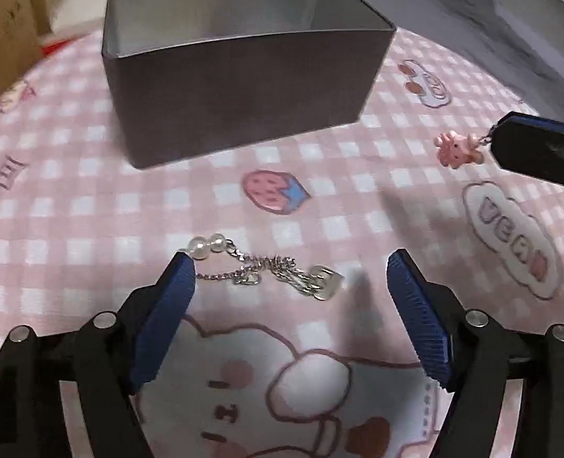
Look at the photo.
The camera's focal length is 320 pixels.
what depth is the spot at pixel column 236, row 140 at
6 inches.
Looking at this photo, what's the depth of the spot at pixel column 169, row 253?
5 inches.
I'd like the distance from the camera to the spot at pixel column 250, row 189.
6 inches.
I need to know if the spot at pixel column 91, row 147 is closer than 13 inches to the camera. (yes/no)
Yes.
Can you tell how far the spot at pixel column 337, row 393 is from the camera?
5 inches.
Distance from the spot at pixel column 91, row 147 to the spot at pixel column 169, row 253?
3 inches.
